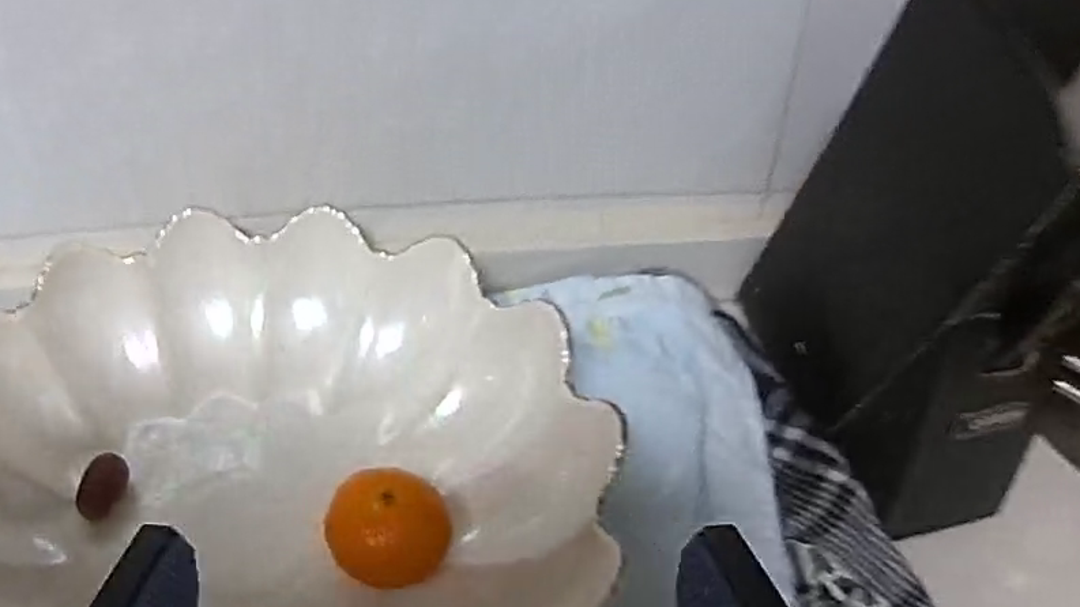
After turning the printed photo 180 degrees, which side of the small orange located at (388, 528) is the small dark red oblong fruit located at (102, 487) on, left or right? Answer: right
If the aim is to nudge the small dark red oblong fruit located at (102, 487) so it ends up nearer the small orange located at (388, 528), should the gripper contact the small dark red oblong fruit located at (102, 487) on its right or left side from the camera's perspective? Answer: left
